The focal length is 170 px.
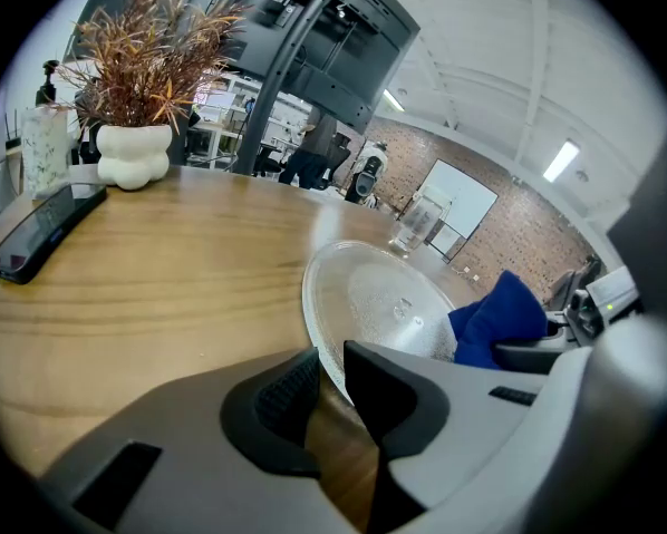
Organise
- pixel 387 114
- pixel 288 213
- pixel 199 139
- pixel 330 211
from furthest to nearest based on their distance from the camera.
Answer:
pixel 387 114, pixel 199 139, pixel 330 211, pixel 288 213

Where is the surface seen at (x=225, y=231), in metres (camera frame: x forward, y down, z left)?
(0.159, -0.038, 0.115)

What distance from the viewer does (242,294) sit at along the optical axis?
11.7 cm

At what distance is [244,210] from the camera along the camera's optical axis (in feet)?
0.678

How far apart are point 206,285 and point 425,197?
0.412 metres

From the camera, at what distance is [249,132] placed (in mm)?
350

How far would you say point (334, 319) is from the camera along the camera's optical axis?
0.445 feet

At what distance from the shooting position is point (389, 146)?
3.452m

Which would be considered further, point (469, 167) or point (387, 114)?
point (387, 114)

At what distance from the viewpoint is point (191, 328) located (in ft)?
0.265

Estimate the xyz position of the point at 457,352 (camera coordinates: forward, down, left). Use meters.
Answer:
(0.163, 0.103, -0.149)

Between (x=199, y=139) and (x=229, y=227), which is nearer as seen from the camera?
(x=229, y=227)

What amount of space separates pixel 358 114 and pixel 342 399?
81.0cm

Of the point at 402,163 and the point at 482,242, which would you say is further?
the point at 402,163

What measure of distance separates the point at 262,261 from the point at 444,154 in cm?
426.4

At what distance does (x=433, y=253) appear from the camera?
54.6 cm

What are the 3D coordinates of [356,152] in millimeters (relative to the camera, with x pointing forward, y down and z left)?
(3669, -2846, -579)

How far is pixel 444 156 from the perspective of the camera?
278.1 cm

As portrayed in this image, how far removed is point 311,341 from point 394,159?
14.640ft

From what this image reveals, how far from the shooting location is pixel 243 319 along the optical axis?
104mm

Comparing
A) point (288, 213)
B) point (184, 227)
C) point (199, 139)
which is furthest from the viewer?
point (199, 139)

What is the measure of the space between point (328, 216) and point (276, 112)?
3342 millimetres

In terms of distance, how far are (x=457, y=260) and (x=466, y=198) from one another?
1.180 meters
